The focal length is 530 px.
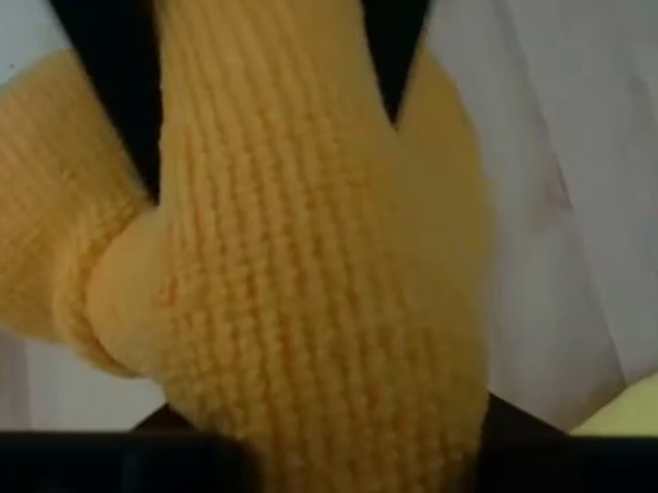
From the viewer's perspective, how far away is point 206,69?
63 mm

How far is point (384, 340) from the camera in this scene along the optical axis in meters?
0.060

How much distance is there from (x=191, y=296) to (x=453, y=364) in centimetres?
3.1

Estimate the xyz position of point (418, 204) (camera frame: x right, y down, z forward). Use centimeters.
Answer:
(1.1, -0.5, 6.5)

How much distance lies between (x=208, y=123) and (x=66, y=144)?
28 mm

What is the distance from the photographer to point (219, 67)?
0.207ft

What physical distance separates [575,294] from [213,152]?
226 millimetres

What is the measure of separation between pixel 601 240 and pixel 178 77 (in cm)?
23.5

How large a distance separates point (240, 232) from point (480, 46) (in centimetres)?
25.7

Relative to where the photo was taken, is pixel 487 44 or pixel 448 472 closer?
pixel 448 472

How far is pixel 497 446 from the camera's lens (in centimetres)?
5.7

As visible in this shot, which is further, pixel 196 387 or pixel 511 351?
pixel 511 351

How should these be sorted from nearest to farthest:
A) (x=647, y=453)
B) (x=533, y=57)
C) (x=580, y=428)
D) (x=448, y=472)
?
(x=647, y=453) < (x=448, y=472) < (x=580, y=428) < (x=533, y=57)

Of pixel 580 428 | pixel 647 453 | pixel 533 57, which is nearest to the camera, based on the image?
pixel 647 453

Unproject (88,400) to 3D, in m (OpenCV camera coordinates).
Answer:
(-0.128, 0.083, 0.270)

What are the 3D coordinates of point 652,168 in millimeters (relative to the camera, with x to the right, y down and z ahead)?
(146, -35, 255)

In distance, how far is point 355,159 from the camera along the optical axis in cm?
6.2

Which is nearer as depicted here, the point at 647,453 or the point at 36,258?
the point at 647,453

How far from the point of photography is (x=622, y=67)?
266 mm

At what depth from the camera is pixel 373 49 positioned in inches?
2.80

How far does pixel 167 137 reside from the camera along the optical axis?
65 millimetres

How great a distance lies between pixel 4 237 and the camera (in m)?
0.074

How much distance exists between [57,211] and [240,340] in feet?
0.124
